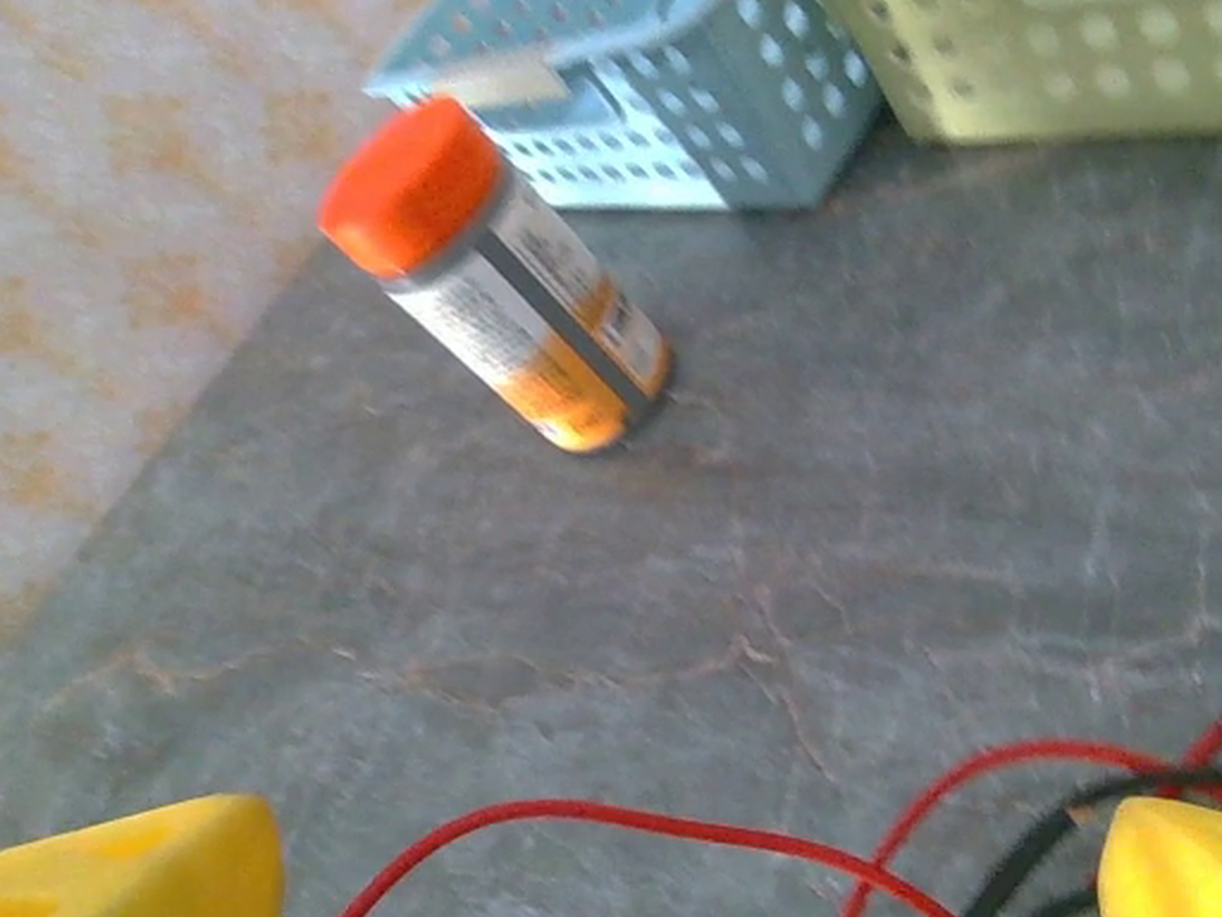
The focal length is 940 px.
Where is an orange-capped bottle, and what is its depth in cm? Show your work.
Position in the image: (495, 282)
Edges: (364, 141), (643, 420)
Size in the image = √((643 - 364)² + (420 - 141)²) = 395 px
Real size ≈ 11.6 cm
Depth = focal length · real size / size in the image = 940 · 11.6 / 395 = 27.6 cm
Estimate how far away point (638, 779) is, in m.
0.235
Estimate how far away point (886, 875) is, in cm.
18.8
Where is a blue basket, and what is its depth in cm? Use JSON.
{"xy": [636, 70], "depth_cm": 28.5}
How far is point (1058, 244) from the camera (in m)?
0.254
